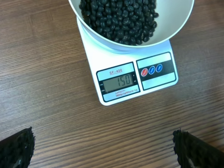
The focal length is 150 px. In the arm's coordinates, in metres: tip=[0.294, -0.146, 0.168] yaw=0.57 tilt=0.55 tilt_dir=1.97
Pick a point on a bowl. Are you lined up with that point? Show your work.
Bowl: pixel (177, 28)
Where the gripper would land: (96, 111)
Offset right in the image: about 0.098 m
Offset up in the image: about 0.114 m
Image right, in the arm's axes = (cos(yaw), sin(yaw)) = (cos(0.57), sin(0.57)) = (0.842, 0.540)
Image up, in the arm's axes = (-sin(yaw), cos(yaw)) = (-0.540, 0.842)
Move = offset right * image right + offset up * image up = 0.098 * (0.842, 0.540) + 0.114 * (-0.540, 0.842) = (0.021, 0.149) m
Target = tip + move = (0.294, -0.146) + (0.021, 0.149) = (0.315, 0.003) m
Length of the move = sqrt(0.021^2 + 0.149^2) = 0.150 m
Lined up (within 0.02 m)? 0.150 >= 0.02, so no
